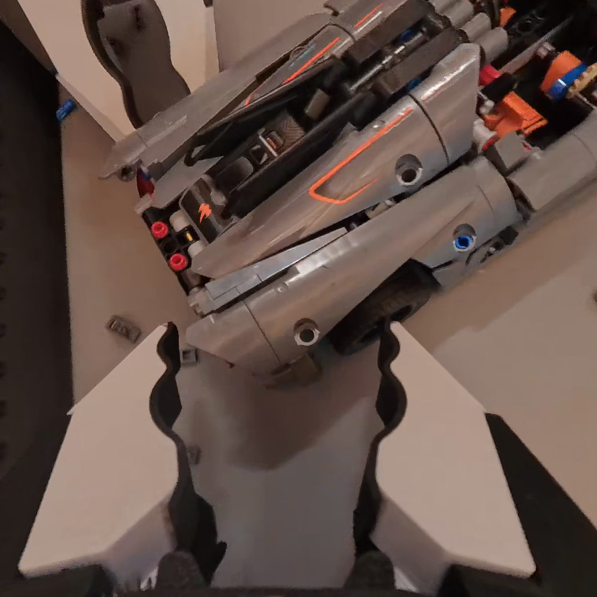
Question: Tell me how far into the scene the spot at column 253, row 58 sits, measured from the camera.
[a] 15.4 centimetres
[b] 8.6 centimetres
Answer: a

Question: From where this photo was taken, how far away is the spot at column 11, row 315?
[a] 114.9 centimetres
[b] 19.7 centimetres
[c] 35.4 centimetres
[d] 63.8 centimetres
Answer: b

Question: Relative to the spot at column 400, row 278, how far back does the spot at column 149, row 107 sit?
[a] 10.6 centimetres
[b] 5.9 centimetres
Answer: a

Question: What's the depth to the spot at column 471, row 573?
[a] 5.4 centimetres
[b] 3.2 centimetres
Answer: a

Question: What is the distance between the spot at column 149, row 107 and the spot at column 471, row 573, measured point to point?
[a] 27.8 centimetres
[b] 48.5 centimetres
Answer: a

